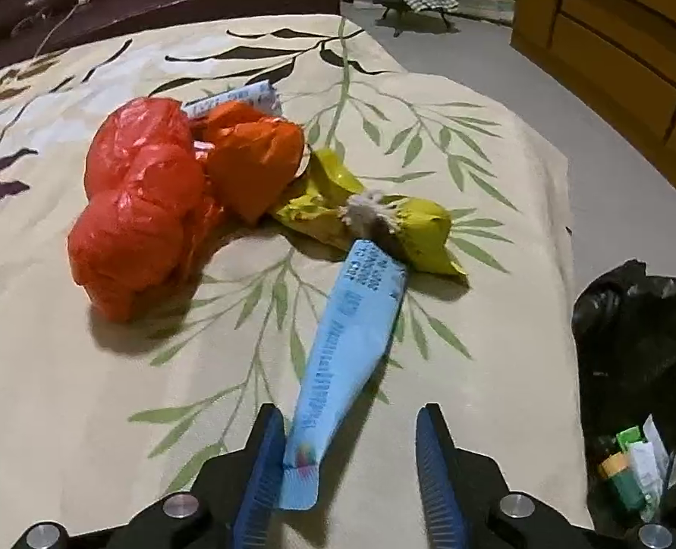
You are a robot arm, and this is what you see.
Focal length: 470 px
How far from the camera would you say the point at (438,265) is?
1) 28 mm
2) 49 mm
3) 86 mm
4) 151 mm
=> 4
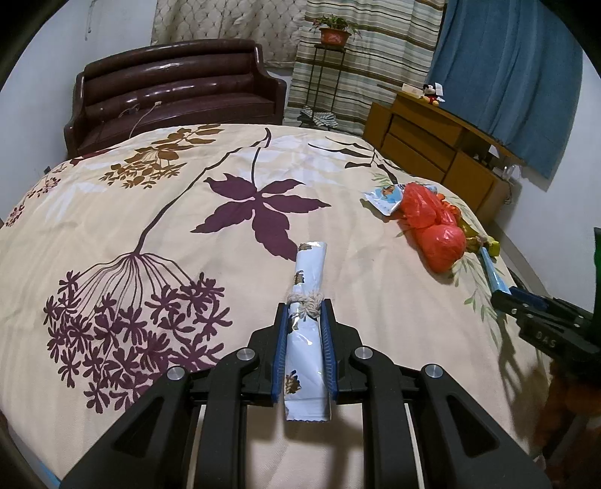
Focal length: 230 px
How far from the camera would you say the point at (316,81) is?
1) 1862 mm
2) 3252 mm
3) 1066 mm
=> 1
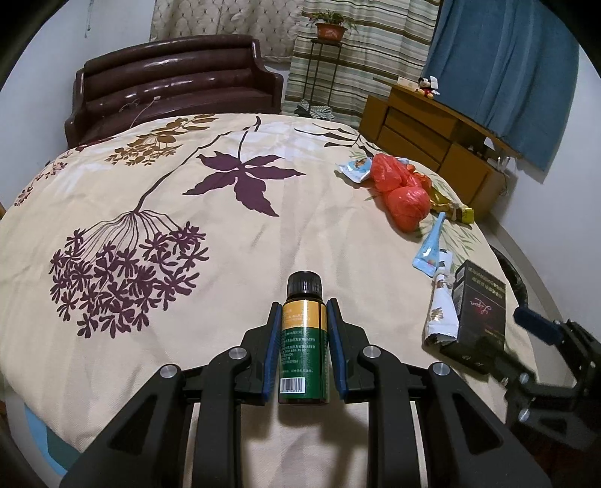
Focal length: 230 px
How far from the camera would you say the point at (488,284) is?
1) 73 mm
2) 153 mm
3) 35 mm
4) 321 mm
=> 2
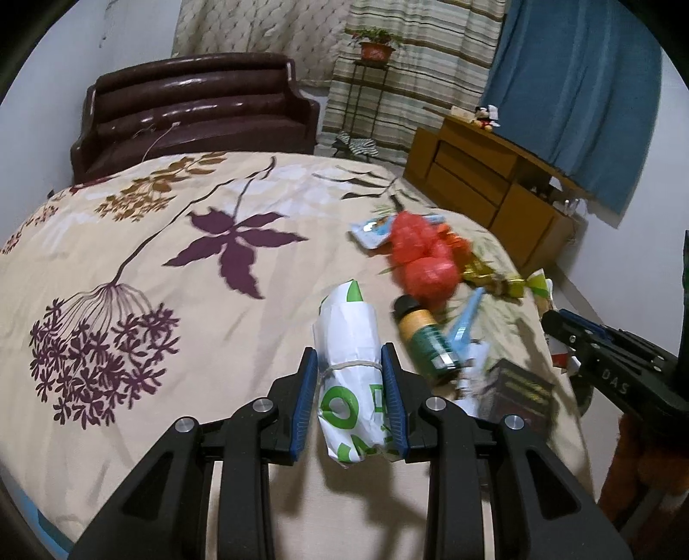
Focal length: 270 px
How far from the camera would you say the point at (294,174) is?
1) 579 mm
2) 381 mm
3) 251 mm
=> 2
